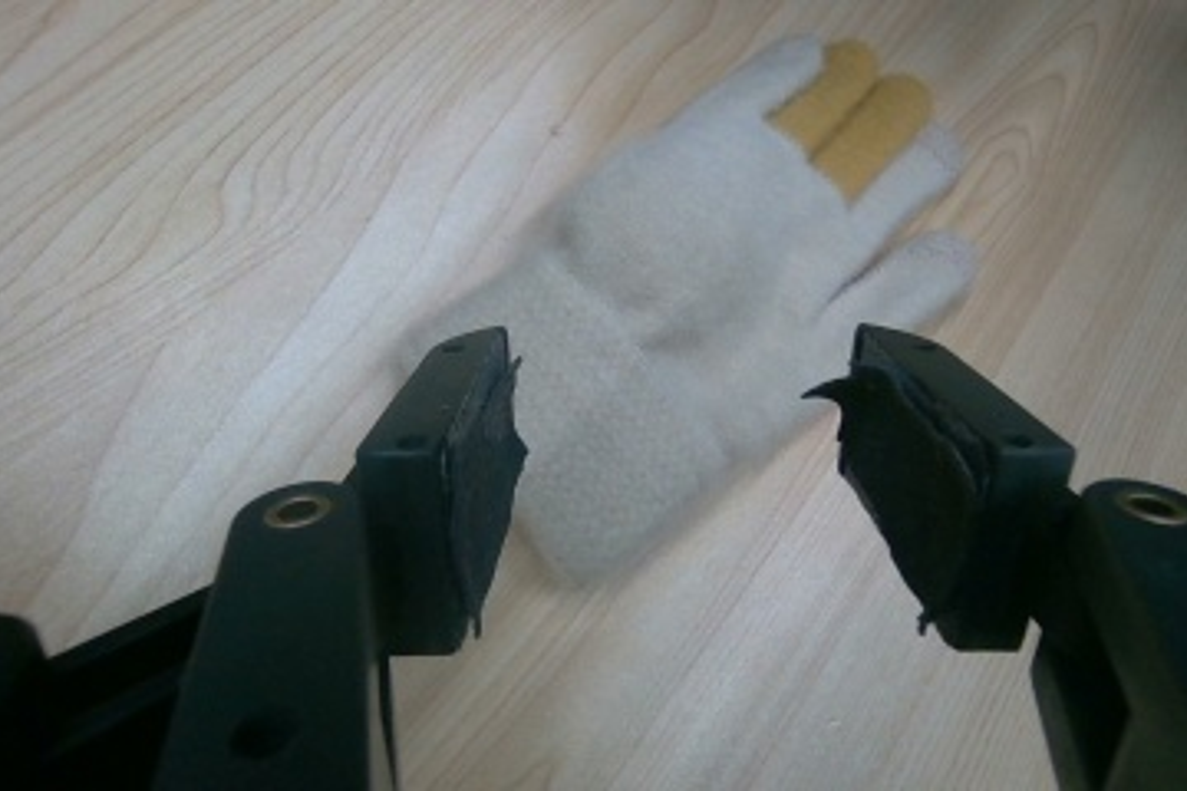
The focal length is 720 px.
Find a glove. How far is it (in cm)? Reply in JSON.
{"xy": [687, 288], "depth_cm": 19.2}
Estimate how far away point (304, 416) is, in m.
0.174
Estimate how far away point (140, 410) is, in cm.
16.7
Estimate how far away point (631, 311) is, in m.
0.190
